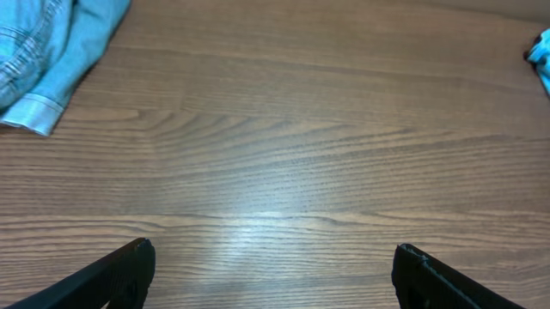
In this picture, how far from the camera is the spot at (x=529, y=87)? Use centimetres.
49.2 centimetres.
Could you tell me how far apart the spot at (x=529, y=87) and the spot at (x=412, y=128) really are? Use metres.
0.277 metres.
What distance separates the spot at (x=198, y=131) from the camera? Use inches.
13.2 inches.
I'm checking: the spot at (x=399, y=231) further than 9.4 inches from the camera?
Yes.
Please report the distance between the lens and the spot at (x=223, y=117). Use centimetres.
35.0 centimetres.
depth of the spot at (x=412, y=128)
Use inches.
16.1 inches.
